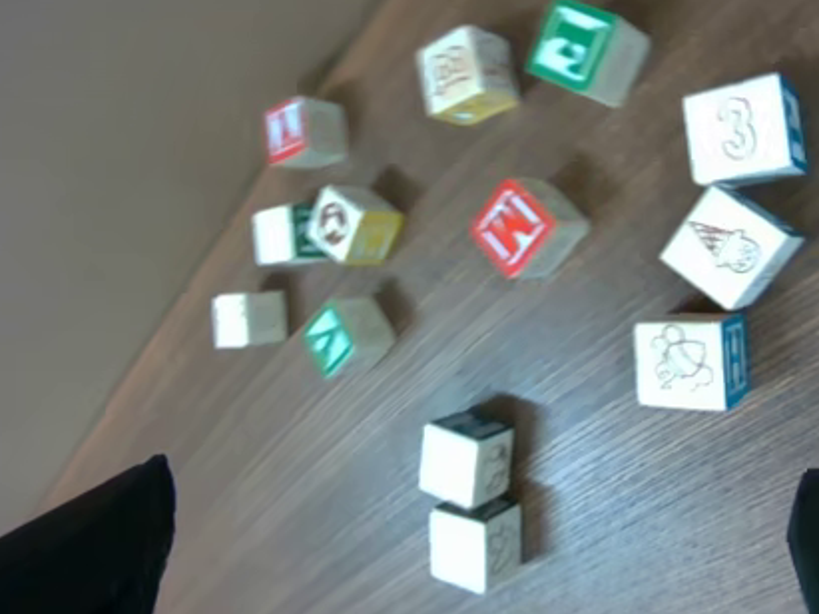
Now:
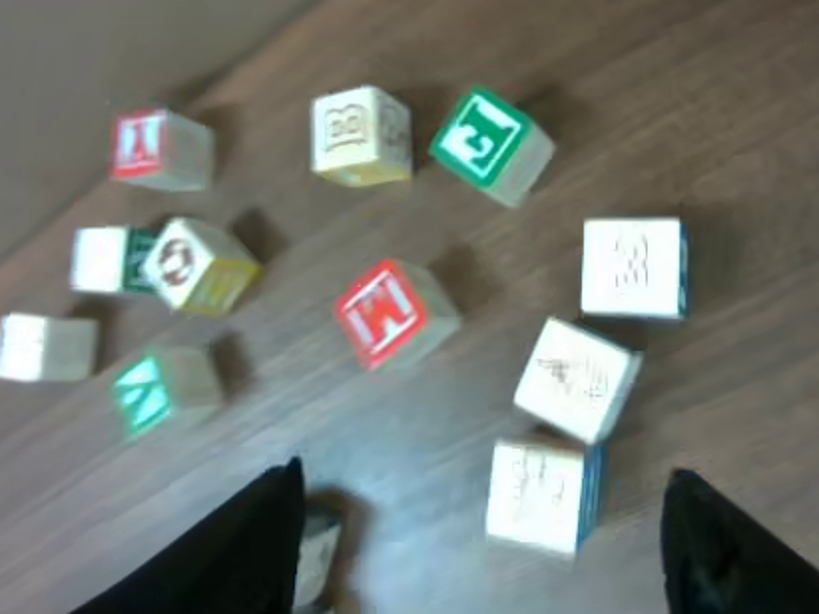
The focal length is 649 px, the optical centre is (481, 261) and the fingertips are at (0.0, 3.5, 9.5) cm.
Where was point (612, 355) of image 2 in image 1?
[751, 217]
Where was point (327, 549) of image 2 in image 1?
[505, 451]
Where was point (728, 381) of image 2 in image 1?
out of view
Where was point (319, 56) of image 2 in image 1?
[418, 16]
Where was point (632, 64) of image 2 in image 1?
out of view
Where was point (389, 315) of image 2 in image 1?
[519, 228]
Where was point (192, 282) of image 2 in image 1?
[349, 238]
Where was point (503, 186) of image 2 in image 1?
[601, 86]
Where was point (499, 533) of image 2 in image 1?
[651, 403]
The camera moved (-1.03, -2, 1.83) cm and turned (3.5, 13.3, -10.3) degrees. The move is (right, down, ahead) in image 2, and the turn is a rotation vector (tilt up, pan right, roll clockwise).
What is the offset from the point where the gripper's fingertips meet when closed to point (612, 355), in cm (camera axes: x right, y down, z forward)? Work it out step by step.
In image 1: (751, 217)
Lens distortion: small
Without the rotation = (751, 217) rotated by (-3.5, -13.3, 10.3) degrees = (588, 291)
Disparity in y = 291 - 355 = -64 px
Pixels from centre = 291 - 261 = 30 px
Depth = (focal length * move down - pixels from centre * move ahead) / disparity = (649 * (-2) - 30 * 1.83) / (-64) = (-1298 - 54.9) / (-64) = -1352.9 / (-64) = 21.1 cm
Right of the camera = (x - centre x) * depth / focal length = (612 - 481) * 21.1 / 649 = 4.3 cm
Down from the camera = (y - centre y) * depth / focal length = (355 - 261) * 21.1 / 649 = 3.1 cm
Offset = (right, down, depth) - fingertips = (4.3, 3.1, 21.1) - (0.0, 3.5, 9.5) = (4.3, -0.4, 11.6) cm
Is that point where the fingertips would close? no
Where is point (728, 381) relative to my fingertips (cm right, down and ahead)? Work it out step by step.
In image 1: out of view, so can't triangulate
Depth by eye: about 21.9 cm
Right of the camera = (x - centre x) * depth / focal length = (728 - 481) * 21.9 / 649 = 8.3 cm
Down from the camera = (y - centre y) * depth / focal length = (381 - 261) * 21.9 / 649 = 4.0 cm
Offset = (right, down, depth) - fingertips = (8.3, 4.0, 21.9) - (0.0, 3.5, 9.5) = (8.3, 0.5, 12.4) cm
Is that point where the fingertips would close? no
